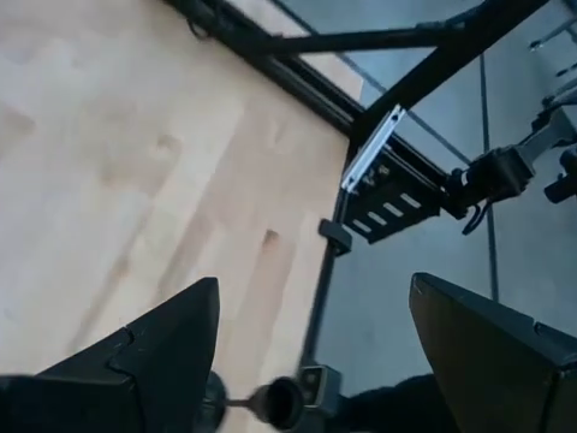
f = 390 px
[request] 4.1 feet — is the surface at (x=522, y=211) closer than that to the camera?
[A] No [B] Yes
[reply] [A]
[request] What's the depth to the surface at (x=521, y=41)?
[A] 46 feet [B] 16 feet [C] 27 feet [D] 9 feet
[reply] [B]
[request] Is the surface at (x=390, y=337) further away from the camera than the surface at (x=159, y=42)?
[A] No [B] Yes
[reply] [B]
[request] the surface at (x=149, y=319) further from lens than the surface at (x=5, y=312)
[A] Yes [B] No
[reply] [B]
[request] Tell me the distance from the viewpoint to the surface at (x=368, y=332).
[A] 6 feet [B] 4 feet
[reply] [A]
